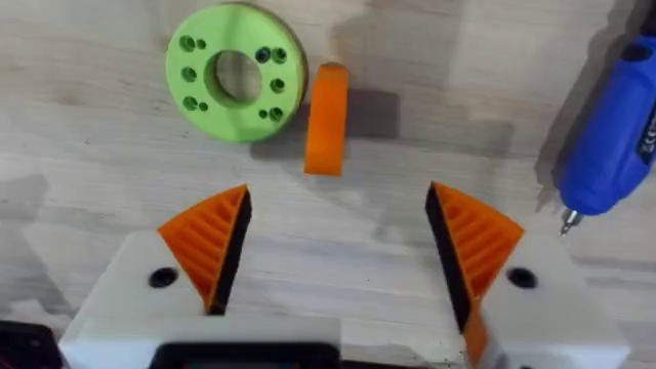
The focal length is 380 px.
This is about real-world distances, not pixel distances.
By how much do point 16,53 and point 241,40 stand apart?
16.5 cm

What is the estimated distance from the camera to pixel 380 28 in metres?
0.244

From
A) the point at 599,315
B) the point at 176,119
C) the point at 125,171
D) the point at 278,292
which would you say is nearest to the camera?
the point at 599,315

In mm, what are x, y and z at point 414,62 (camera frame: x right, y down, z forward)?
(55, -79, 252)

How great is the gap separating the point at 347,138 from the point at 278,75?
0.233 ft

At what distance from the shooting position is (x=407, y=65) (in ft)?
0.831

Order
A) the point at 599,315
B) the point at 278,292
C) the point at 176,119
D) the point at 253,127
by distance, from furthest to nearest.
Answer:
1. the point at 278,292
2. the point at 176,119
3. the point at 253,127
4. the point at 599,315

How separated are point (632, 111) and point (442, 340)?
10.25 inches

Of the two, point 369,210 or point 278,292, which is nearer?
point 369,210

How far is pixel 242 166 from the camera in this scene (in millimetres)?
292

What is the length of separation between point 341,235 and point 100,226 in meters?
0.208

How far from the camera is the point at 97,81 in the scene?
26.6cm

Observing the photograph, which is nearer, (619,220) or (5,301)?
(619,220)

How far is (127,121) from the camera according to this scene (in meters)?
0.278

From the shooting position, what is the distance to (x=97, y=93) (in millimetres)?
269

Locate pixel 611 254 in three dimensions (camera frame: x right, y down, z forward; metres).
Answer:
(0.237, 0.064, 0.318)

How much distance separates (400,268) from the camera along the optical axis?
1.089ft

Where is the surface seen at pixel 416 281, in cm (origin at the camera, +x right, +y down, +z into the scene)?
(7.6, 9.2, 33.8)

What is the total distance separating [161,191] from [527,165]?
28.8 cm

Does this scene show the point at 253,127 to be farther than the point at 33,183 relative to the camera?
No

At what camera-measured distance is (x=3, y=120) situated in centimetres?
28.1

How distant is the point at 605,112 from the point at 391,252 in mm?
184

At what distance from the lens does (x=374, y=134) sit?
276 mm
